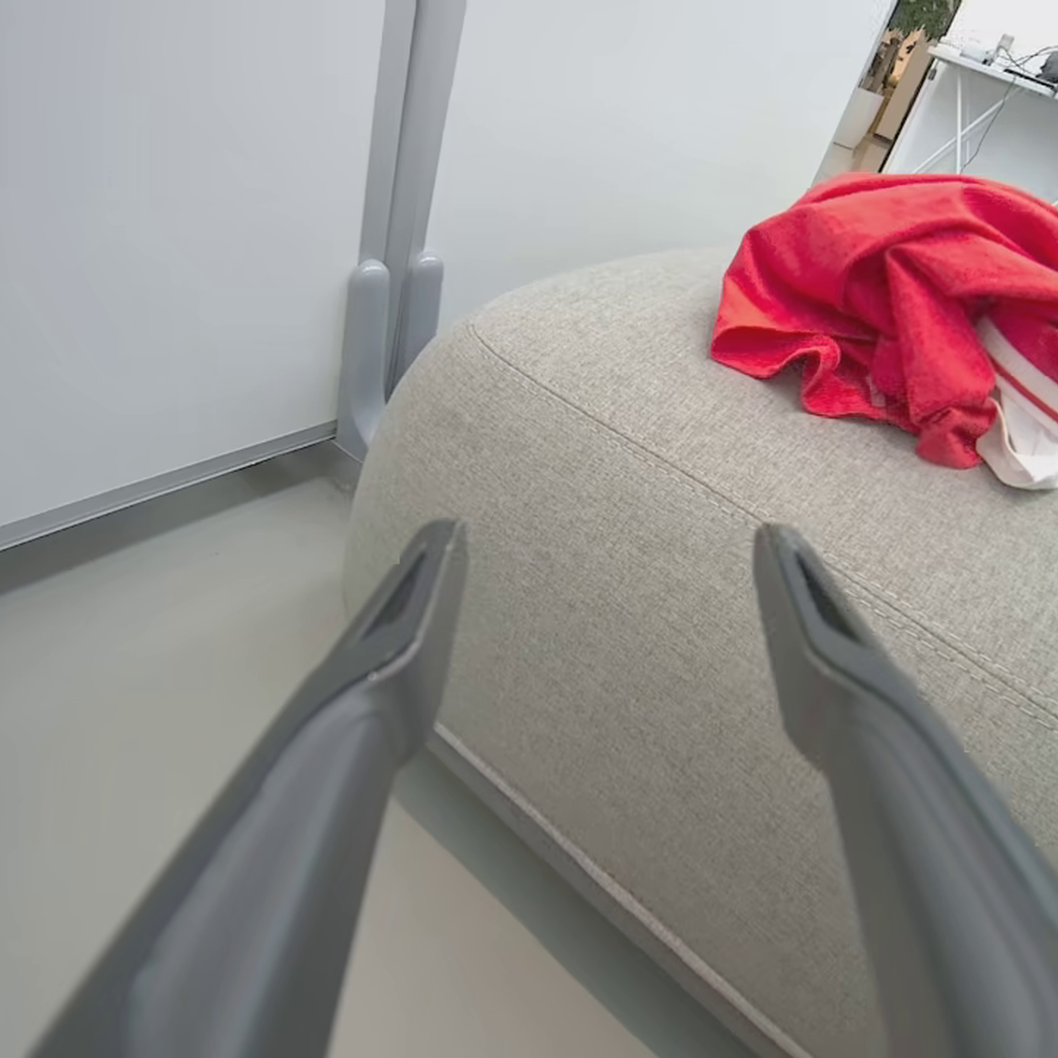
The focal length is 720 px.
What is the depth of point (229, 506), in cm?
65.9
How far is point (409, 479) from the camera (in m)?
0.369
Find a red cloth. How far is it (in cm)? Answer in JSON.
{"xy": [898, 254], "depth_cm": 31.4}
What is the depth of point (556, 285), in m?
0.410
